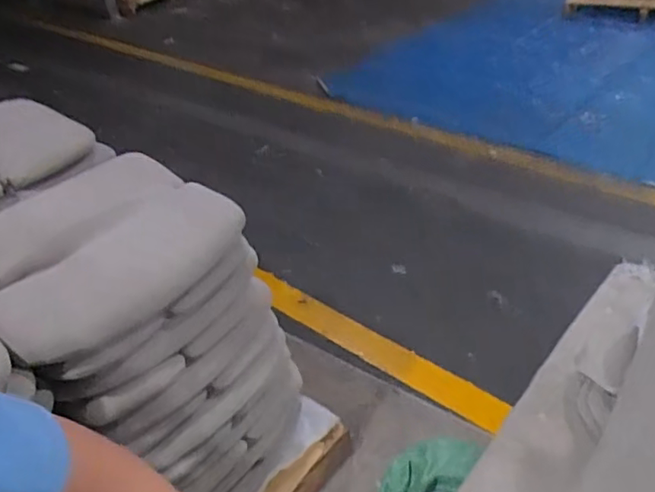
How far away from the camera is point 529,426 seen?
73.6 cm

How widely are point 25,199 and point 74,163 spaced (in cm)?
13.9

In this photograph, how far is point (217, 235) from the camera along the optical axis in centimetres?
104.7

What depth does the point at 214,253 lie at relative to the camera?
3.396ft

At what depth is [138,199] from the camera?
3.751 feet

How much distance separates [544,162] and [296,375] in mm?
1789

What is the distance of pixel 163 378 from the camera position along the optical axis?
1053mm

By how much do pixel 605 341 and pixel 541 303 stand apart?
4.419ft

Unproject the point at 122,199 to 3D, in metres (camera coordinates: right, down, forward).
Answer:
(-0.394, -0.088, 1.151)

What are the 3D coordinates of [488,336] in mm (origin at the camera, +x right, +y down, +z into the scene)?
(578, 323, 2139)

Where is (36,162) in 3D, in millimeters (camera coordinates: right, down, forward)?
(-634, -182, 1305)

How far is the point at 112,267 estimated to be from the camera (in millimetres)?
1033

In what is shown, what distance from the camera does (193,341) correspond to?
1.063 metres

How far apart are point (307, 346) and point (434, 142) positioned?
55.93 inches

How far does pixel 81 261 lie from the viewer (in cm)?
104.1

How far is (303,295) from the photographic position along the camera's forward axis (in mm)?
2099

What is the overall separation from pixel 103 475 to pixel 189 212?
0.751 metres

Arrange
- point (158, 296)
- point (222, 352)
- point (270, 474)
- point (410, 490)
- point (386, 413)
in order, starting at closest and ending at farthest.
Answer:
point (410, 490) < point (158, 296) < point (222, 352) < point (270, 474) < point (386, 413)

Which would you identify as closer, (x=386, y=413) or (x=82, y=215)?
(x=82, y=215)

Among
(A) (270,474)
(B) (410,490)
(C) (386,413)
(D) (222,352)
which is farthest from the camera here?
(C) (386,413)

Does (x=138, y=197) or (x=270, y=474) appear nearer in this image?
(x=138, y=197)

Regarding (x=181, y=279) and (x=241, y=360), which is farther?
(x=241, y=360)

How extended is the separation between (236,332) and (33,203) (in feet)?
1.565
